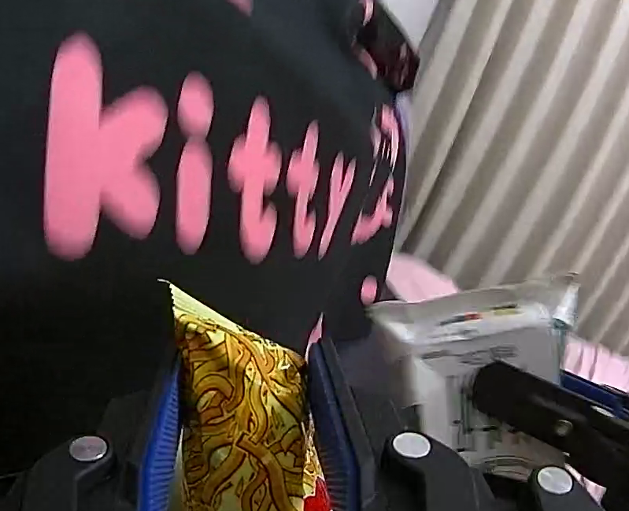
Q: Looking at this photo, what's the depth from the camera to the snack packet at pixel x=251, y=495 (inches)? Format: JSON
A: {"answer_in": 3.8}
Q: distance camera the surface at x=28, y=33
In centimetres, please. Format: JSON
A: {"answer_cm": 11.8}
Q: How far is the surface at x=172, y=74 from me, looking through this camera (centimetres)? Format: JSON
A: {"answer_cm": 17.8}
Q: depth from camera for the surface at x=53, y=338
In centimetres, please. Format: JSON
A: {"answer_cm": 13.9}
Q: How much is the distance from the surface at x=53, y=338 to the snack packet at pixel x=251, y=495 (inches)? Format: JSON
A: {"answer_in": 3.4}
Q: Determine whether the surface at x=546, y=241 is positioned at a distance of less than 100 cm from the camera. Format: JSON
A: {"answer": false}
